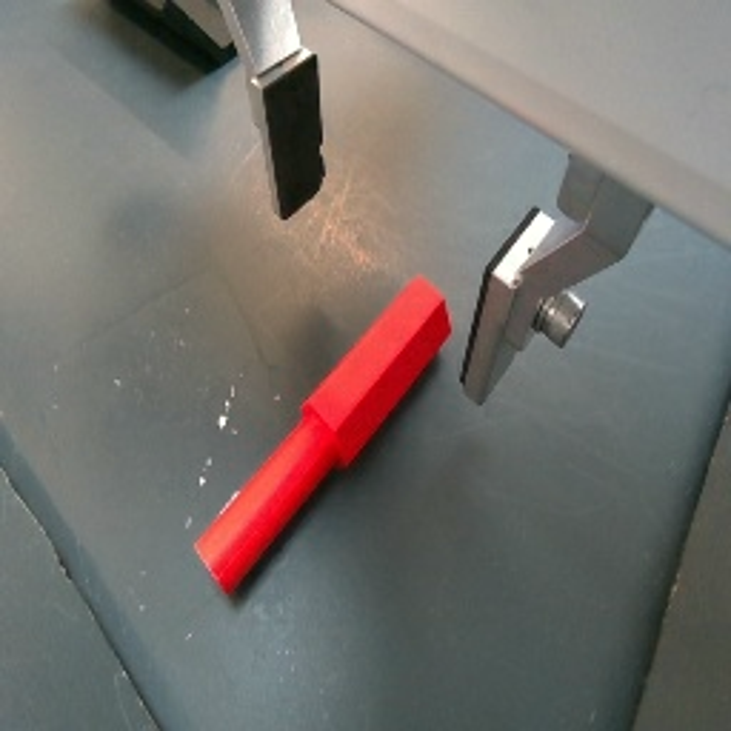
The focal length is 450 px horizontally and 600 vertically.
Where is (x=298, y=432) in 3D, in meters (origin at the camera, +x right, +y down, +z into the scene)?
(-0.018, 0.016, 0.139)

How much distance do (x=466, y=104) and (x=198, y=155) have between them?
142 mm

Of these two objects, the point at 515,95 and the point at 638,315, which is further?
the point at 638,315

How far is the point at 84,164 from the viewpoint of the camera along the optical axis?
0.726ft

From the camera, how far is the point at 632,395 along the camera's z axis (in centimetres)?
16.2

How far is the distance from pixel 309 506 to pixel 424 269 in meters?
0.090

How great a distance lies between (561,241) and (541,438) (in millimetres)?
74

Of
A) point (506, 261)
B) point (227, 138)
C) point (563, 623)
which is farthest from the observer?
point (227, 138)

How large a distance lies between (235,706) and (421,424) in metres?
0.087

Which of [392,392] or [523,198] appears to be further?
[523,198]

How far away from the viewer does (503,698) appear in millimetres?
122

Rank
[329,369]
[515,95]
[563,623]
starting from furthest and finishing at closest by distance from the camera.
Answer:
[329,369] > [563,623] > [515,95]

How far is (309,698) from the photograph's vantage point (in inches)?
4.83

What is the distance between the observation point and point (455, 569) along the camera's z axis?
13.7 centimetres

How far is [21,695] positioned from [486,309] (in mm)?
135

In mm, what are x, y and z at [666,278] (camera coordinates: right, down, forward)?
(130, -27, 186)

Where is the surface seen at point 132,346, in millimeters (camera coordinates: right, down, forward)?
(-88, -5, 174)

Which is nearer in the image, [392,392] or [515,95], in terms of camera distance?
[515,95]

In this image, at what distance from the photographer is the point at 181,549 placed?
140 millimetres

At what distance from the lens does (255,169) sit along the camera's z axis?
0.218 metres

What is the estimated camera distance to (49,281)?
7.43 inches

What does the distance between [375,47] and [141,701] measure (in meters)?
0.264

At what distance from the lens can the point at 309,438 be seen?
0.450ft
